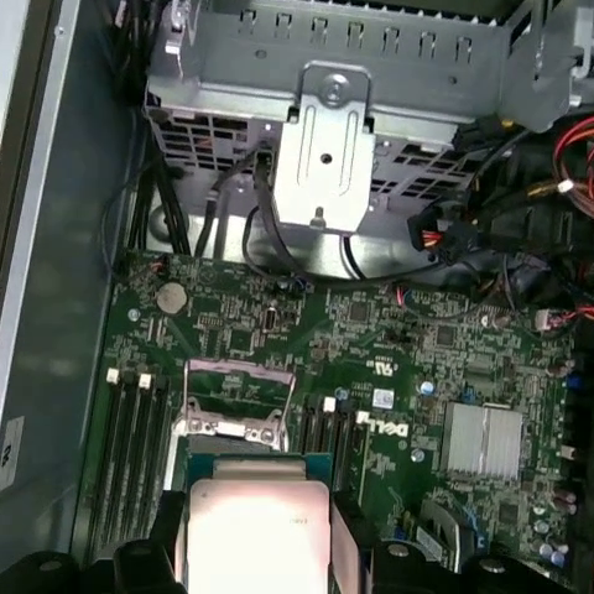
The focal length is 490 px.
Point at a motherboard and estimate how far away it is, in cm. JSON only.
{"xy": [434, 402], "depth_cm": 31.5}
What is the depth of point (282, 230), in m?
0.342
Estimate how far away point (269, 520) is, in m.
0.142
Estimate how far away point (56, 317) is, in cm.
23.1
